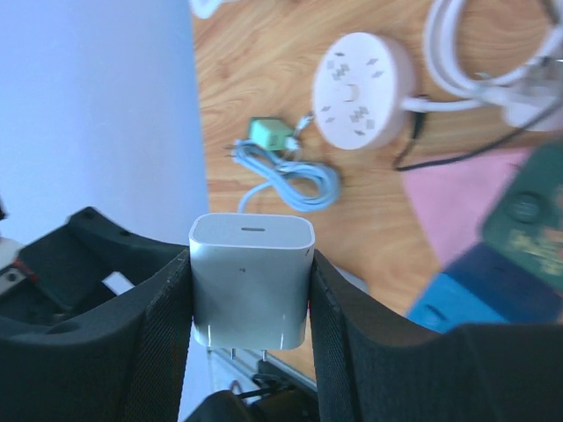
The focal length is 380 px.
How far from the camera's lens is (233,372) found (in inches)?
26.58

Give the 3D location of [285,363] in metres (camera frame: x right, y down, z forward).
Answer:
(0.005, 0.216, 0.537)

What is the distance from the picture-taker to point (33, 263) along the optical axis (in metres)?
0.234

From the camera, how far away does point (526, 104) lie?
0.721ft

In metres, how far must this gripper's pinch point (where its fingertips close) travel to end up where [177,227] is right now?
0.589

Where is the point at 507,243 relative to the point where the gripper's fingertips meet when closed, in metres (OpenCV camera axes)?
(0.118, -0.003, 0.033)

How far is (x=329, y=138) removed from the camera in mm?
365

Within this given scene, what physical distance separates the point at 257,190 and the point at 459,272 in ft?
1.033

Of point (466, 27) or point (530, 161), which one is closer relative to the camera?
point (530, 161)

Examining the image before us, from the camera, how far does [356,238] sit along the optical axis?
0.391 metres

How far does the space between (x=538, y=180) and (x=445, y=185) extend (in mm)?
89

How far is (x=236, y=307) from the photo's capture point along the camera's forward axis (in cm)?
12.9

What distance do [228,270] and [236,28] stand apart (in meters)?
0.500

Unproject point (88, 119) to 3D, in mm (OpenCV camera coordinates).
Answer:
(-322, -153, 616)

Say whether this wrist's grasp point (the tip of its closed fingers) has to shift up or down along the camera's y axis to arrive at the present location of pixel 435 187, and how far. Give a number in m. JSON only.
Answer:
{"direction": "up", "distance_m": 0.034}

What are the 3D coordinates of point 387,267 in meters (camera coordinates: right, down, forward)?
(0.100, 0.054, 0.362)

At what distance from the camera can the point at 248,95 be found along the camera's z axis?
0.530 meters

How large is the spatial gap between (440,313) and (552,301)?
0.064m

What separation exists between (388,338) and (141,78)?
702 mm

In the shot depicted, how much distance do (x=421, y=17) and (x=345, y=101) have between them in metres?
0.088

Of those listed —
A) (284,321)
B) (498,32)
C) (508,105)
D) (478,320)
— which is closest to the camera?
(284,321)

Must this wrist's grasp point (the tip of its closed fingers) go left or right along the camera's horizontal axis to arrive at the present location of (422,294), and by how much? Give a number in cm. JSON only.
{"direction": "right", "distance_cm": 9.2}

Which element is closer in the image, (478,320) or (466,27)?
(478,320)

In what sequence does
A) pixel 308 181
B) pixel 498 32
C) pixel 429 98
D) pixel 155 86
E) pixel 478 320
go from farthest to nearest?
pixel 155 86 > pixel 308 181 > pixel 429 98 > pixel 498 32 > pixel 478 320

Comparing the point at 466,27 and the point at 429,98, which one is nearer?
the point at 466,27

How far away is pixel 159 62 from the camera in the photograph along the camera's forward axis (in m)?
0.679

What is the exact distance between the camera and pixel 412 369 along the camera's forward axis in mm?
48
